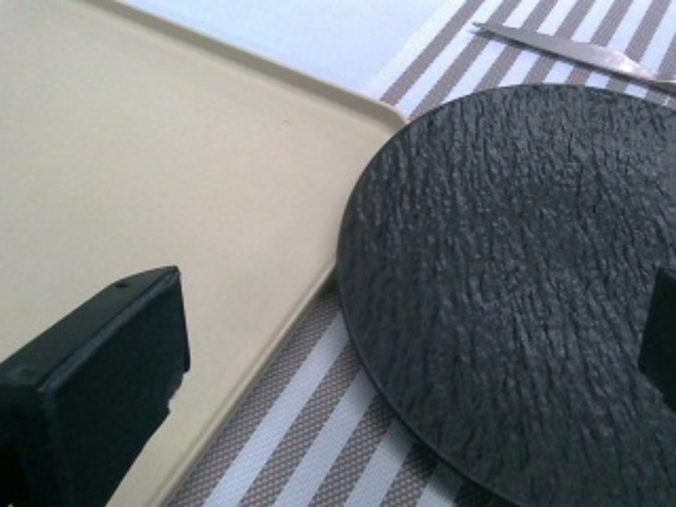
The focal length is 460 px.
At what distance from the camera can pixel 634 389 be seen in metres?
0.171

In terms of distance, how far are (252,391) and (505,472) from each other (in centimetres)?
10.5

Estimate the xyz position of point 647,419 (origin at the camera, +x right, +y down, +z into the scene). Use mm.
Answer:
(116, 62, 164)

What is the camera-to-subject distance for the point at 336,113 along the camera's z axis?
27.5 cm

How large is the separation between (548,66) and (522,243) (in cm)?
14.2

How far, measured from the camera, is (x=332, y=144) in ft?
0.868

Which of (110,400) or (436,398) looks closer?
(110,400)

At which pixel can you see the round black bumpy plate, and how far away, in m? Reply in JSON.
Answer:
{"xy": [556, 263], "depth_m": 0.202}

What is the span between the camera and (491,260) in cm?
20.4

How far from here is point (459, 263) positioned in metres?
0.204

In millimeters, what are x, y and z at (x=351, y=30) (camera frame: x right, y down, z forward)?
(10, -155, 317)

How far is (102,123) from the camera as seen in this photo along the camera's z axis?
0.953ft

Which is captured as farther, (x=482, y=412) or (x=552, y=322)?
(x=552, y=322)

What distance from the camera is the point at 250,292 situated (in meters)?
0.223

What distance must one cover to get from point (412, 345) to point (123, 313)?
0.424ft

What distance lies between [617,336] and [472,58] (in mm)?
196

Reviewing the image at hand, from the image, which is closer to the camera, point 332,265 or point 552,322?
point 552,322

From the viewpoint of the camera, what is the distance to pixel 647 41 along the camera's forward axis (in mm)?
282
